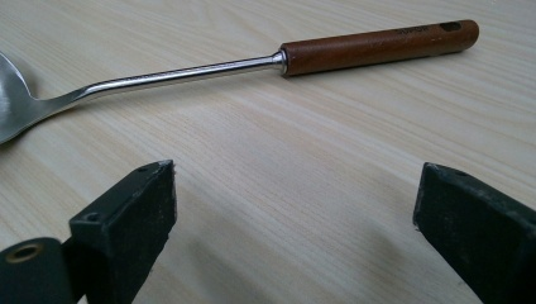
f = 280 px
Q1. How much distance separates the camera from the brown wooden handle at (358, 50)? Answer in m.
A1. approx. 0.154 m

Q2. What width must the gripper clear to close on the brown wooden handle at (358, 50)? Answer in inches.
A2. approx. 0.6 in

